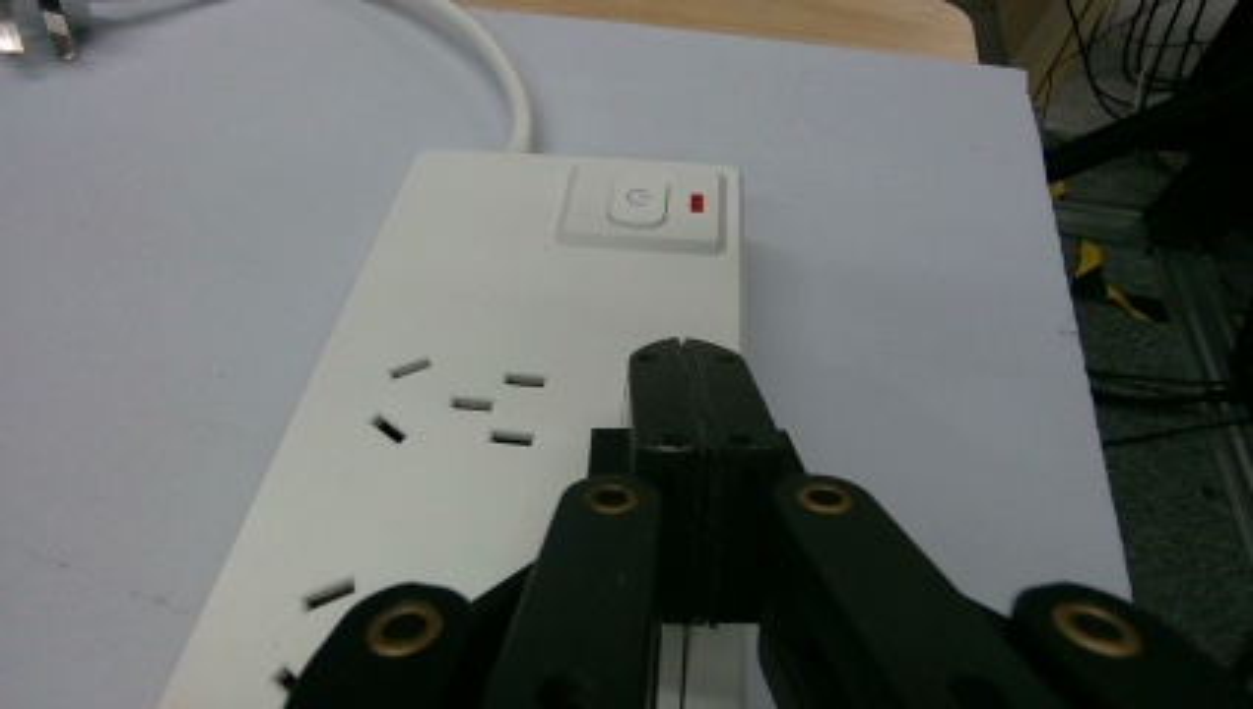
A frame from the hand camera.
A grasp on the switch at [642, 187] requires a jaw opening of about 1.2 centimeters.
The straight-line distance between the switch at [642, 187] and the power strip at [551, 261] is 3.0 centimeters.
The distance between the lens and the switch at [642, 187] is 15.3 centimeters.
